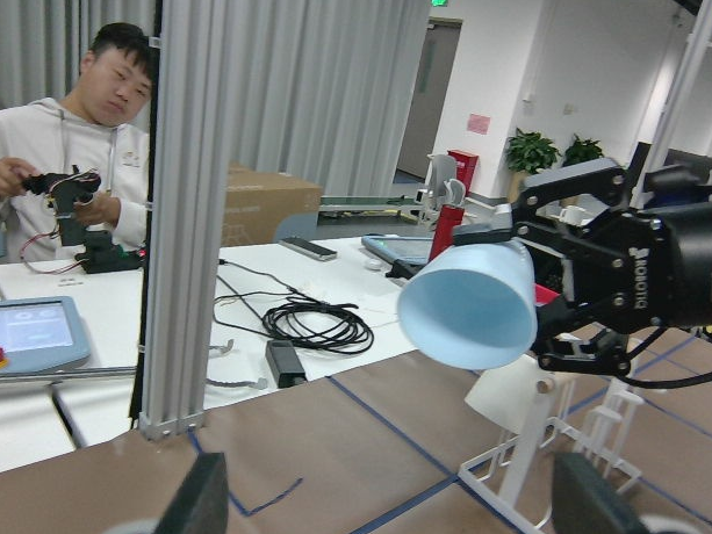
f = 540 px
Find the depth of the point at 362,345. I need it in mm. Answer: 1071
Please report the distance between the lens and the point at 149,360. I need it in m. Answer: 0.564
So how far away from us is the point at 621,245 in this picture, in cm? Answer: 35.1
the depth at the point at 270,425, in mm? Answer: 667
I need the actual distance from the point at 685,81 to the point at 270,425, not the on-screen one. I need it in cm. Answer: 116.3
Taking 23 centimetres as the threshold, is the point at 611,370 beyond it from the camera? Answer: yep
